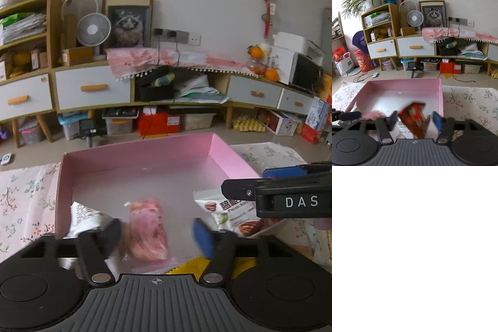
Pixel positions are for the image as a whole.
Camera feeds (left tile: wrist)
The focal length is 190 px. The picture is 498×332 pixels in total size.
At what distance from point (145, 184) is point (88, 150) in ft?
0.314

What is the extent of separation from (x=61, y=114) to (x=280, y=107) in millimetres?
1435

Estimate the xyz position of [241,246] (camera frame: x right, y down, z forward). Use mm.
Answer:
(40, 41, 88)

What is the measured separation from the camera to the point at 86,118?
35.57 inches

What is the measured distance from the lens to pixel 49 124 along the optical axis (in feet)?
2.947

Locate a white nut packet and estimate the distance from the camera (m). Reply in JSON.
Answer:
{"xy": [231, 212], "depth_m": 0.184}

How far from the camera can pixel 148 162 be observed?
30.4 cm

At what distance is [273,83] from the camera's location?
3.456 feet

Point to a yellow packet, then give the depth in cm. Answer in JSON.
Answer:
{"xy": [190, 264], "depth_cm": 13.3}

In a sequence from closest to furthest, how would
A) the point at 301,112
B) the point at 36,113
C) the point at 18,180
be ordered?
the point at 18,180 → the point at 36,113 → the point at 301,112

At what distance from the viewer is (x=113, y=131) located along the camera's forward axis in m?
1.010

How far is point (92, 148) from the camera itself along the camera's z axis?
0.259 meters

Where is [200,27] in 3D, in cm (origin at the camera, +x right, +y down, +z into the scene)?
(23.0, -89.2, 97.7)

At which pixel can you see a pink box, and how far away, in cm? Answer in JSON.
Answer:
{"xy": [147, 150], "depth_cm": 29.4}

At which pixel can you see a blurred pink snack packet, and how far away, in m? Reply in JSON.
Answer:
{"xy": [148, 233], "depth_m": 0.176}

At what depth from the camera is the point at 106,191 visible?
0.827 ft

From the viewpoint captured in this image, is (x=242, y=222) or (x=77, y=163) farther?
(x=77, y=163)

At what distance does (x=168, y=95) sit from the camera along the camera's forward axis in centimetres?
93.3

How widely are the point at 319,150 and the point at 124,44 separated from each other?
1691mm

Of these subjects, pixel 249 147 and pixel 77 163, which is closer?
pixel 77 163

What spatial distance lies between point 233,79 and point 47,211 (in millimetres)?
1085

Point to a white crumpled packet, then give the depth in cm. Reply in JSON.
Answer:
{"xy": [88, 217], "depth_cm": 15.5}
